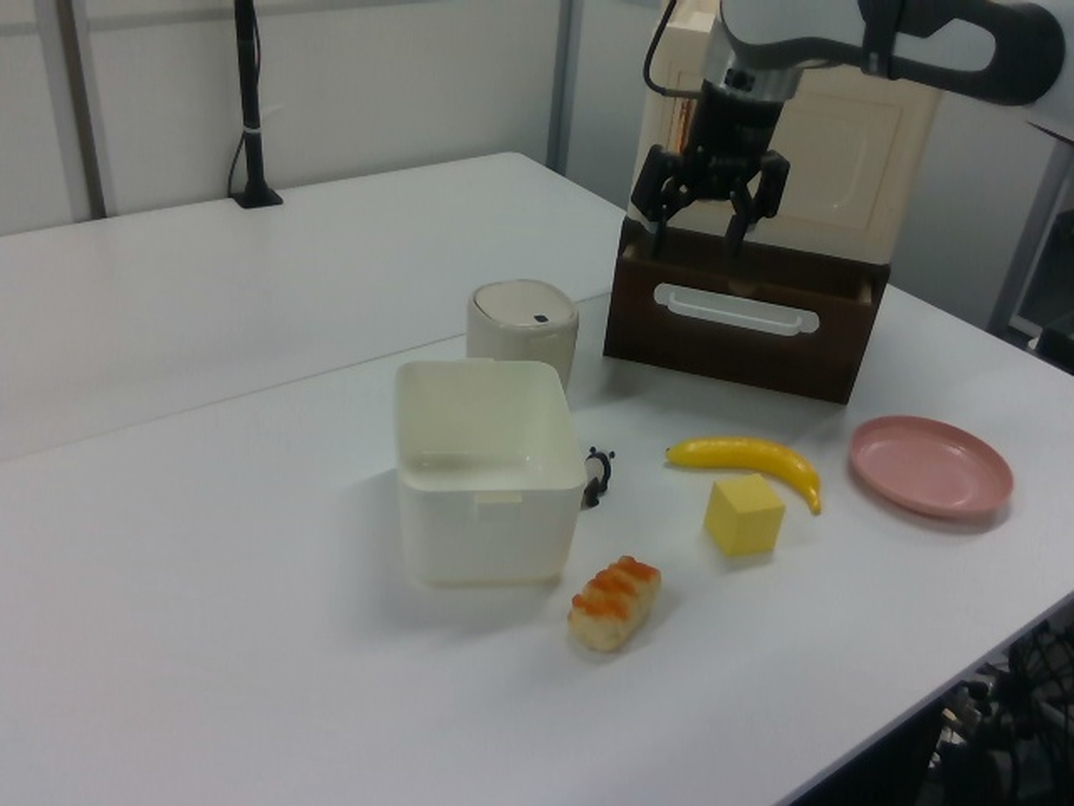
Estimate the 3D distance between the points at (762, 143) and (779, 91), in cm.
5.2
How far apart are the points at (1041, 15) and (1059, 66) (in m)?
0.032
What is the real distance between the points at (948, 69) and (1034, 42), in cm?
5.2
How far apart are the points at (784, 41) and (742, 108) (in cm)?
16.7
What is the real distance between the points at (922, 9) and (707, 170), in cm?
30.5
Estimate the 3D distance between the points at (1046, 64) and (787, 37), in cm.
17.6
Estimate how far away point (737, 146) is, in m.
0.906
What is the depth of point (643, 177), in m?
0.943
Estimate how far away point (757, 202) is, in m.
1.005
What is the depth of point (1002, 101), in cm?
63.8
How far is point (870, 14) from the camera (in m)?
0.674
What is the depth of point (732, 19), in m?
0.744
